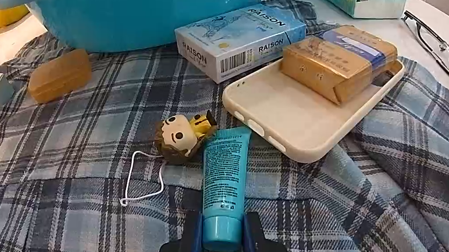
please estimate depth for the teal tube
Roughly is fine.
roughly 5 inches
